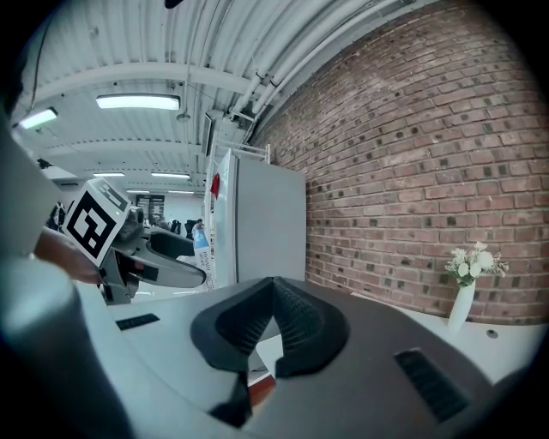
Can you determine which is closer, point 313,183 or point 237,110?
point 313,183

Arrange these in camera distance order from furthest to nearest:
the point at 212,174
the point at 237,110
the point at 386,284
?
the point at 237,110 → the point at 212,174 → the point at 386,284

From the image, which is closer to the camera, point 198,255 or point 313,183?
point 198,255

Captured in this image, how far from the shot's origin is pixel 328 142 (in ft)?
2.60

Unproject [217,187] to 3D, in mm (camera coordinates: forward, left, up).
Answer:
(769, 365, 200)

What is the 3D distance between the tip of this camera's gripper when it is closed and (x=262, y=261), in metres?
0.63

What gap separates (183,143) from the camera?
2.48m

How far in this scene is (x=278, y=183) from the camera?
30.33 inches

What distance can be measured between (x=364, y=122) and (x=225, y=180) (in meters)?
0.86

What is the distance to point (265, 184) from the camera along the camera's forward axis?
71.9 centimetres

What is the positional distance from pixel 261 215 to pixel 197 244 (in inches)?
21.67

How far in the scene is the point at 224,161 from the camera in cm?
67.7

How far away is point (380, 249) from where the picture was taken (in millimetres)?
538

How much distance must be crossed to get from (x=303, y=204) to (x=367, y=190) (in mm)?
416

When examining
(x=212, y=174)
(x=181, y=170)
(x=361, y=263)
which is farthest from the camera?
(x=181, y=170)

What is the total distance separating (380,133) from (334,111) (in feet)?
1.35

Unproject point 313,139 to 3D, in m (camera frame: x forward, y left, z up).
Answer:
(0.913, -0.300, 0.629)

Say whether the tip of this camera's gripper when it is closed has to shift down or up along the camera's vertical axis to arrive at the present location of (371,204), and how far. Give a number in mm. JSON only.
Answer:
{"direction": "up", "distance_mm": 129}

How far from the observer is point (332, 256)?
789 millimetres

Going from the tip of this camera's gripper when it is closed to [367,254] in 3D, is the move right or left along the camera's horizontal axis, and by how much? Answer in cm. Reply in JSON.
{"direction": "right", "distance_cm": 49.5}

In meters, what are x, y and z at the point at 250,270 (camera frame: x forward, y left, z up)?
(0.664, 0.131, -0.276)

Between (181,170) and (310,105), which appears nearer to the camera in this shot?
(310,105)

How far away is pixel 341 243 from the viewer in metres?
0.73

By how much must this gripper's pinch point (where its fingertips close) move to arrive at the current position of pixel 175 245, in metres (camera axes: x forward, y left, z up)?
(0.093, 0.173, 0.005)

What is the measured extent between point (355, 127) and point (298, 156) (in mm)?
541

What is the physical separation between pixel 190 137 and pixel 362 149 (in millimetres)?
3264

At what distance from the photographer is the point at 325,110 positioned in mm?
788
